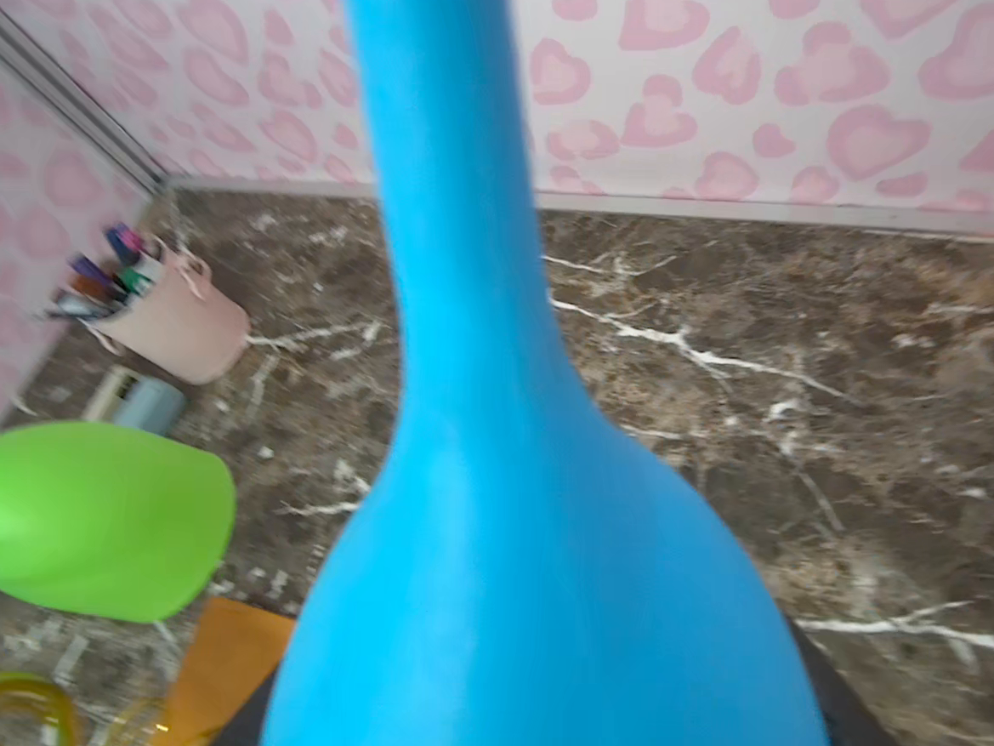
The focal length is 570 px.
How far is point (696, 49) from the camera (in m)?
0.448
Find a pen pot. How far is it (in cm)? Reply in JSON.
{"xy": [182, 324], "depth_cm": 54.1}
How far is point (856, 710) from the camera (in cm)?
8.3
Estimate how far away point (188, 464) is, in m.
0.290
